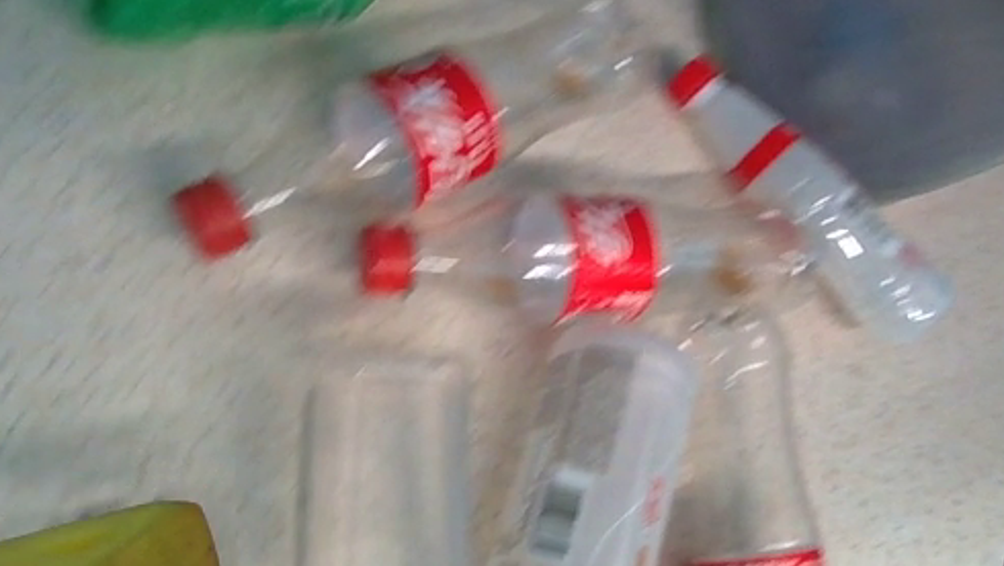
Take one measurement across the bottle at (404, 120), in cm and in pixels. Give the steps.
True size ≈ 5.6 cm
Opposite edges: (384, 70), (437, 197)
Size in the image = √((437 − 384)² + (197 − 70)²) = 138 px
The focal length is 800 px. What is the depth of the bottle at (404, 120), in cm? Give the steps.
Depth = focal length × true size / size in the image = 800 × 5.6 / 138 = 32.5 cm
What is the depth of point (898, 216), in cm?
56.1
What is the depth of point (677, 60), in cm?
49.8
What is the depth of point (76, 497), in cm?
28.0
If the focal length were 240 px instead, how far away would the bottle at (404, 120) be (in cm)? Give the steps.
Depth = focal length × true size / size in the image = 240 × 5.6 / 138 = 9.7 cm
